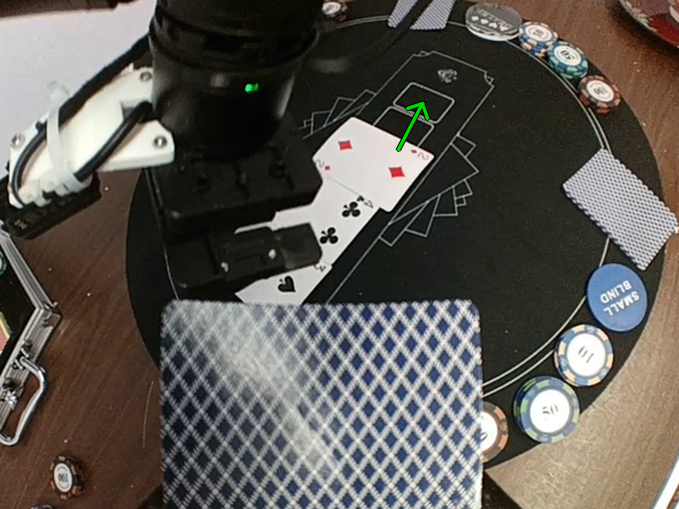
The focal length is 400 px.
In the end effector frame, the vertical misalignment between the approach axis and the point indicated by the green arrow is 8.6cm up.
